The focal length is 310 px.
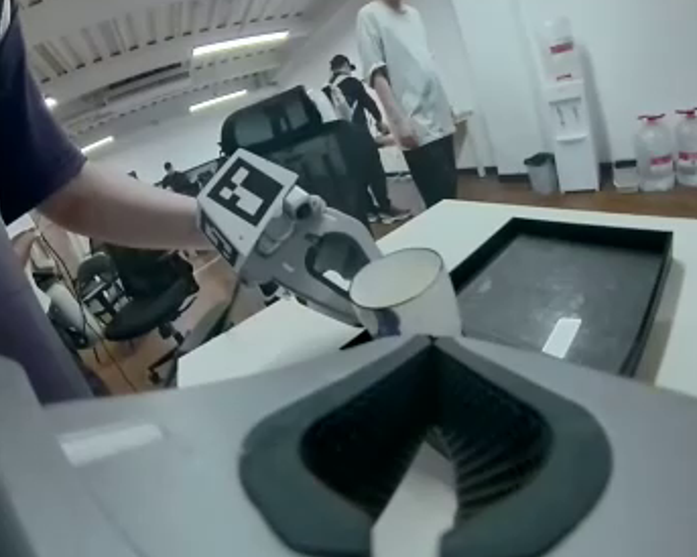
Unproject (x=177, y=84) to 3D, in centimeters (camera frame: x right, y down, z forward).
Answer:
(-287.0, -277.4, 413.2)

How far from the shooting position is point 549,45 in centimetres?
142.4

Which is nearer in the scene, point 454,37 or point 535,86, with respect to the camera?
point 535,86

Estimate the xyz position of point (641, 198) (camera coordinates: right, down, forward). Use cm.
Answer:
(202.0, -44.0, 147.9)

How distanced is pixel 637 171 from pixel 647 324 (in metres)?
2.37

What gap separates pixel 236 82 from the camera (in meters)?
4.92

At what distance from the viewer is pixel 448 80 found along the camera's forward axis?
277.0cm

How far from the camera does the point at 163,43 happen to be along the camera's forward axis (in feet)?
11.12

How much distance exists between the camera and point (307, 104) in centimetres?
90.1

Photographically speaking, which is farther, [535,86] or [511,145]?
[511,145]

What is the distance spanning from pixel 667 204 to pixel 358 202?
6.758ft

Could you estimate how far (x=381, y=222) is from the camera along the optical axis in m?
3.26

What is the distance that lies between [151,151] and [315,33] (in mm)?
3423

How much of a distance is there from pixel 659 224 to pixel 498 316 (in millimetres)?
270

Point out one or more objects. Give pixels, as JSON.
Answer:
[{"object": "person", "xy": [405, 78]}]

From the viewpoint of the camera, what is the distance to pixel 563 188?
2021 mm

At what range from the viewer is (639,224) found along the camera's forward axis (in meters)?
0.30

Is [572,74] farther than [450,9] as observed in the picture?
No
